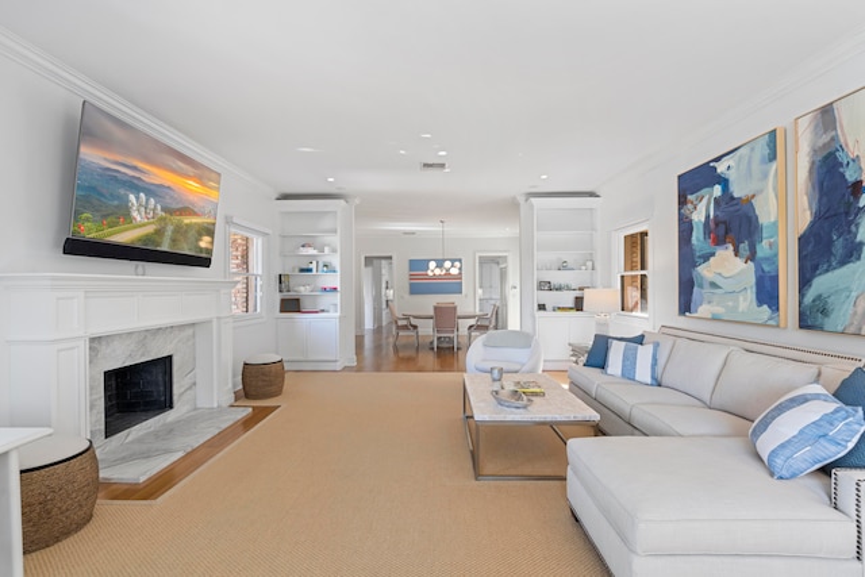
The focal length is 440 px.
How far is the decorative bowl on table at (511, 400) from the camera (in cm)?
298.0
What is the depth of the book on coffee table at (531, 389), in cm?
332.5
